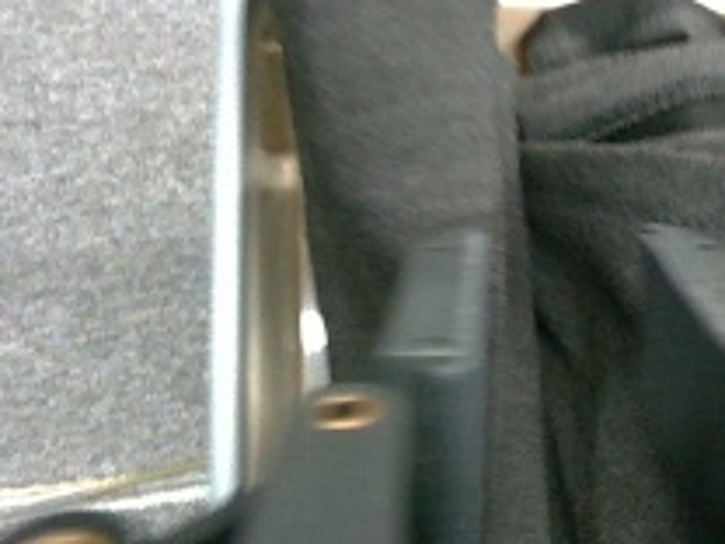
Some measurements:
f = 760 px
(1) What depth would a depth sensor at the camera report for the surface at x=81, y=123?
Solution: roughly 94.7 cm
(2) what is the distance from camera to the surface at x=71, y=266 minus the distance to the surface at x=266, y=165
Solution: roughly 74.4 cm
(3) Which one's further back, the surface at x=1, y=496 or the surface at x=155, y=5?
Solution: the surface at x=155, y=5
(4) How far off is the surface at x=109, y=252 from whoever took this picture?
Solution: roughly 90.5 cm
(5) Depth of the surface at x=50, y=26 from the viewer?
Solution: roughly 98.2 cm
